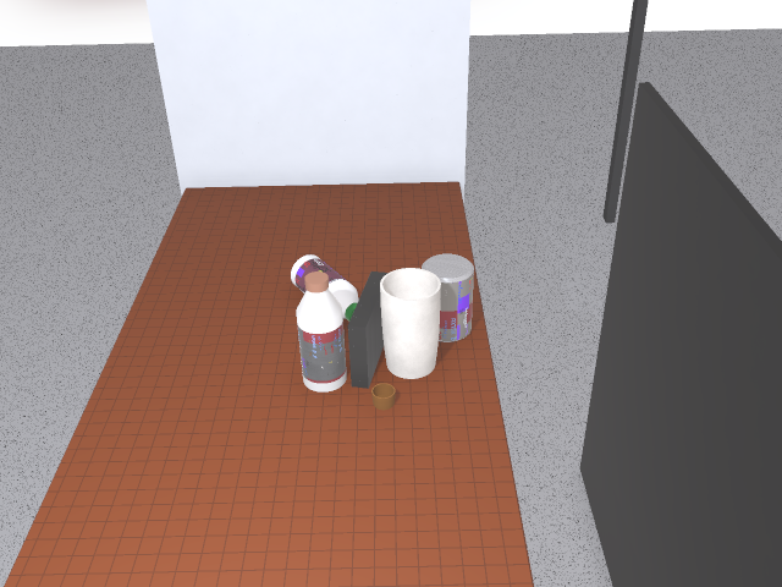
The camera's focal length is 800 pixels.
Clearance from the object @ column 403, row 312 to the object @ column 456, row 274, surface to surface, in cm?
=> 2.0
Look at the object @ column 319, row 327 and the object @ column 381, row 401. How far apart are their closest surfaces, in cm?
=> 5.2
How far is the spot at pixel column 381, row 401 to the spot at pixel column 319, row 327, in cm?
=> 12.6
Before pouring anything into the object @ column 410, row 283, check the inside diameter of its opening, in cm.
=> 7.3
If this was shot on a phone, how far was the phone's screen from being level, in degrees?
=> 56
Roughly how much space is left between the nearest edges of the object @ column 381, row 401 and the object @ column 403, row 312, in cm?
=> 3.9
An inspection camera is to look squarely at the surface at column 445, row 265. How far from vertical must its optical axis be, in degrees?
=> 0
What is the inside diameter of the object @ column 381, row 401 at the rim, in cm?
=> 2.8
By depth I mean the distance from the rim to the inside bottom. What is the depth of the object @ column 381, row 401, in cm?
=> 1.8
